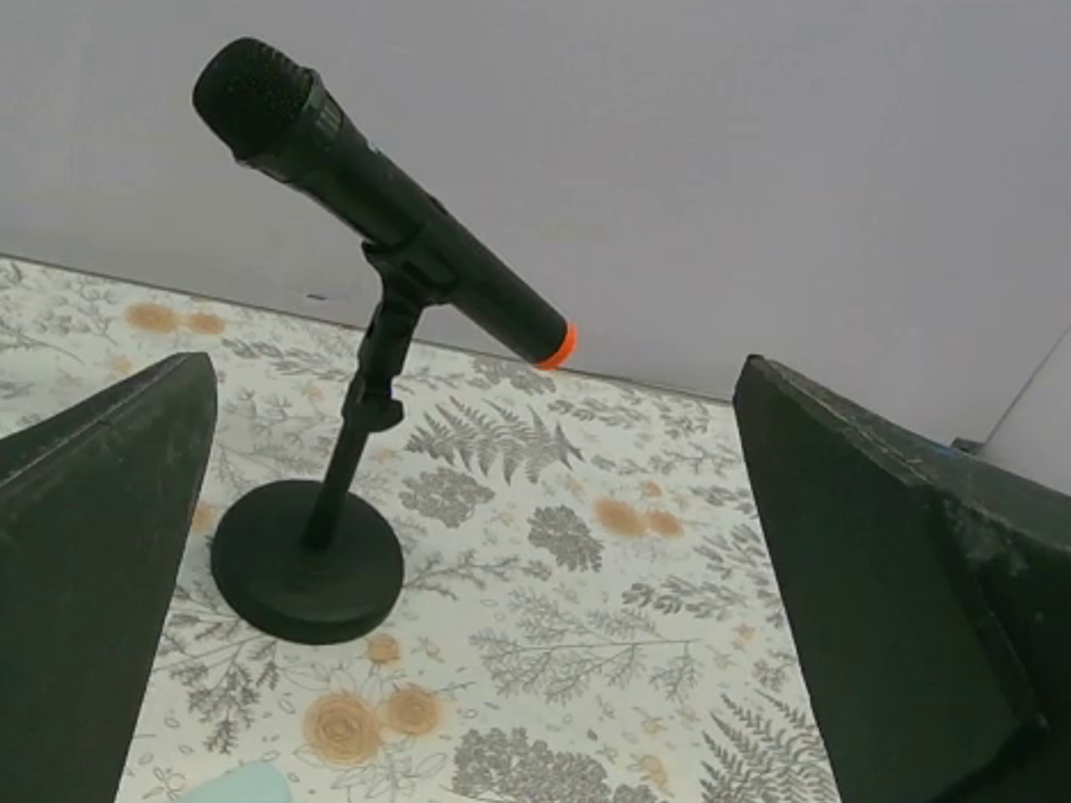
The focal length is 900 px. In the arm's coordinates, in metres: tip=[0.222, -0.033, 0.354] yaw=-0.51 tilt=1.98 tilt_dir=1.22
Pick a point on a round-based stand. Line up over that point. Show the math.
Round-based stand: at (316, 598)
Spot straight below the gripper: below the image
Offset right in the image ≈ 0.018 m
Offset up in the image ≈ 0.245 m
Image right, in the arm's axes = (cos(yaw), sin(yaw)) = (cos(-0.51), sin(-0.51)) = (0.873, -0.488)
Image up, in the arm's axes = (-sin(yaw), cos(yaw)) = (0.488, 0.873)
Move = offset right × image right + offset up × image up = 0.018 × (0.873, -0.488) + 0.245 × (0.488, 0.873) = (0.135, 0.205) m
New position = tip + move = (0.222, -0.033) + (0.135, 0.205) = (0.357, 0.172) m
Length of the move = √(0.135² + 0.205²) = 0.245 m
Lined up before the move (within 0.02 m)? 0.245 ≥ 0.02, so no
